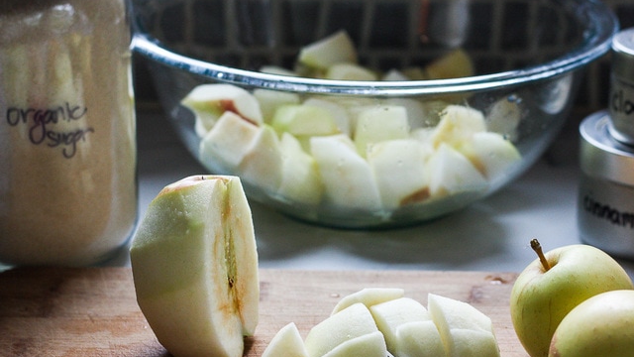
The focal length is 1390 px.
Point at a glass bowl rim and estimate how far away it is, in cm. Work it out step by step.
Position in the image: (421, 86)
Endpoints: (136, 51), (611, 39)
Apparent span = √((611 - 136)² + (51 - 39)²) = 475 px
Real span ≈ 23.1 cm
Distance from the camera = focal length × real span / apparent span = 1390 × 23.1 / 475 = 67.6 cm
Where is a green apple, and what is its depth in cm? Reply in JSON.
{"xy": [199, 269], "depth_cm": 57.6}
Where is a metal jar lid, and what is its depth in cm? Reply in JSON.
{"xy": [633, 158], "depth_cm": 67.2}
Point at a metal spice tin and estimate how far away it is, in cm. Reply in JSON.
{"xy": [624, 184], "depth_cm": 67.8}
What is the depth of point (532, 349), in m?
0.591
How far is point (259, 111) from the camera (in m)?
0.697
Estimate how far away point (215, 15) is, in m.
0.840
